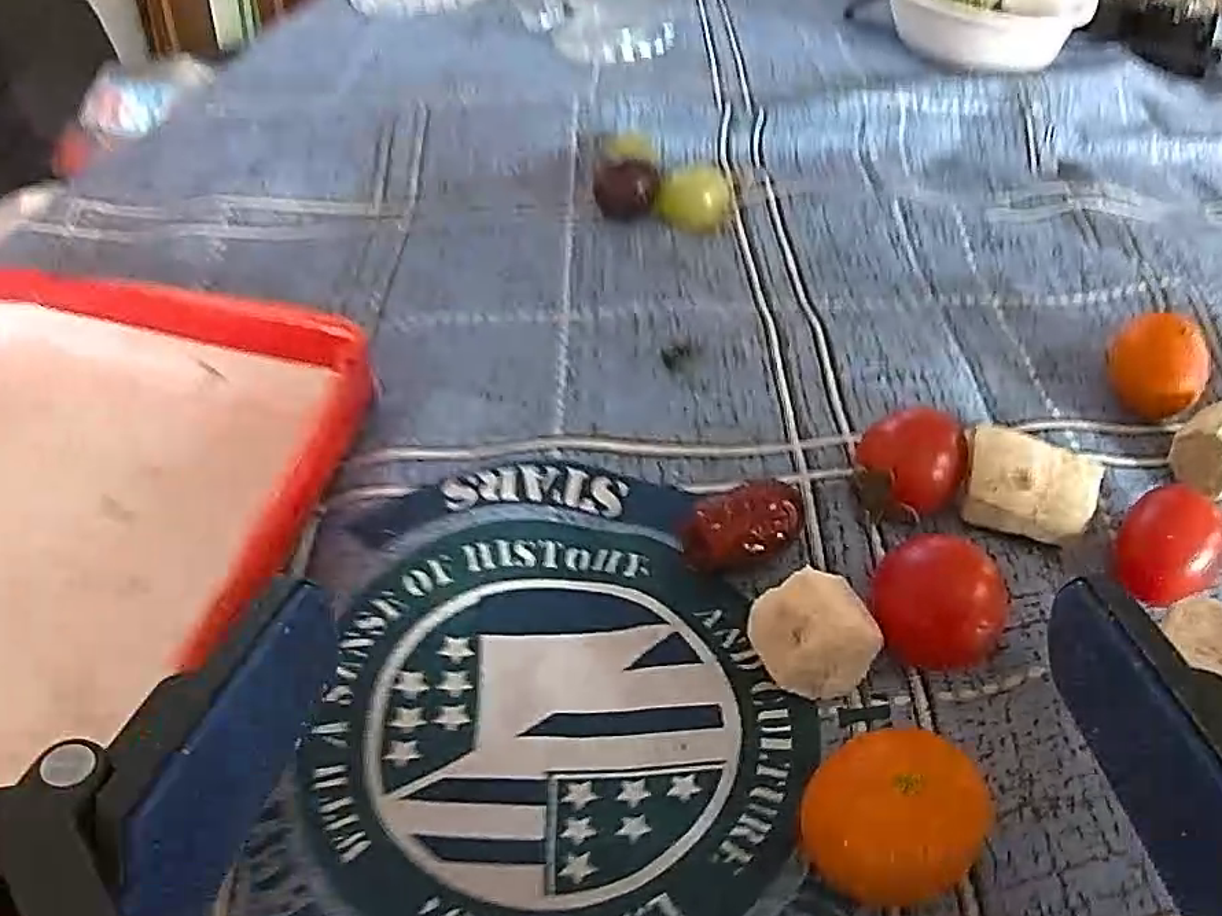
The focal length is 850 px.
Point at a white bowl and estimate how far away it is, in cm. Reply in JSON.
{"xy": [1019, 39], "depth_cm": 45.4}
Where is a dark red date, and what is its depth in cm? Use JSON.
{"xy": [736, 528], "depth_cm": 19.8}
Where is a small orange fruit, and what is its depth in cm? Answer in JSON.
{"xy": [897, 813], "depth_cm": 12.9}
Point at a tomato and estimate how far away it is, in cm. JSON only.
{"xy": [935, 589], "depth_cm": 17.2}
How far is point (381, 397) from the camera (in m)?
0.25
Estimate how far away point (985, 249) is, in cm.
32.2
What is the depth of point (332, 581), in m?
0.19
